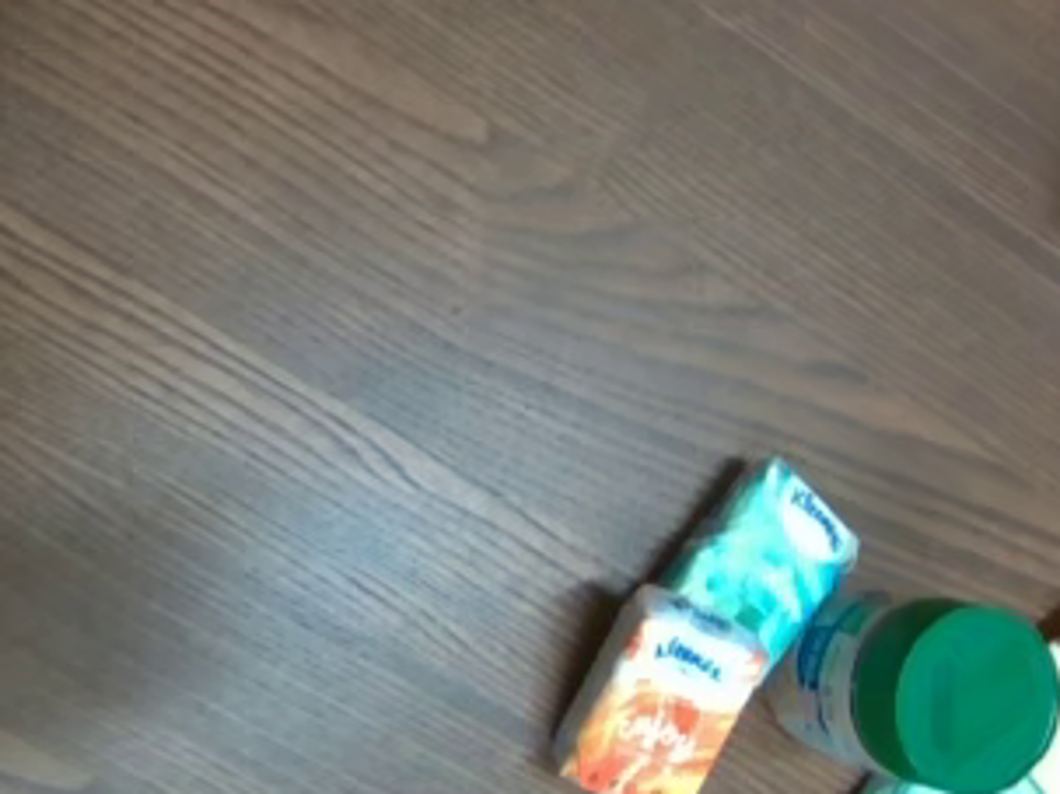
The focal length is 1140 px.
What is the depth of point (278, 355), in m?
0.417
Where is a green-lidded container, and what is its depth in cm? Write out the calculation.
Location: (921, 697)
Opposite edges: (896, 778), (941, 599)
Span in the image = sqrt((941 - 896)^2 + (778 - 599)^2) = 185 px
Actual span: about 6.2 cm
Distance = focal length * actual span / span in the image = 1140 * 6.2 / 185 = 38.2 cm
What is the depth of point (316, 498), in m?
0.420
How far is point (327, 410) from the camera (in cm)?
42.1
